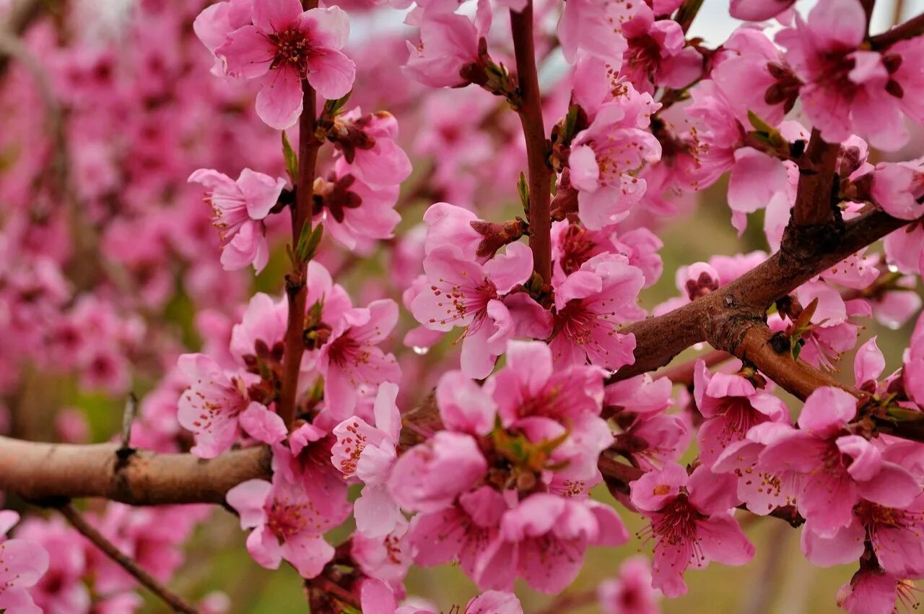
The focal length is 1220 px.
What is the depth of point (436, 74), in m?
0.318
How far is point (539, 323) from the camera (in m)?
0.321
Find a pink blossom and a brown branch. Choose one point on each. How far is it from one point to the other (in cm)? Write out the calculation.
Pink blossom: at (546, 541), depth ≈ 27.6 cm
Brown branch: at (299, 266), depth ≈ 36.3 cm
Difference across the image ≈ 9.4 cm
Depth difference = 36.3 - 27.6 = 8.7 cm
Total distance = √(difference across the image² + depth difference²) = √(9.4² + 8.7²) = 12.8 cm
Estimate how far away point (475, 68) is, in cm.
31.7
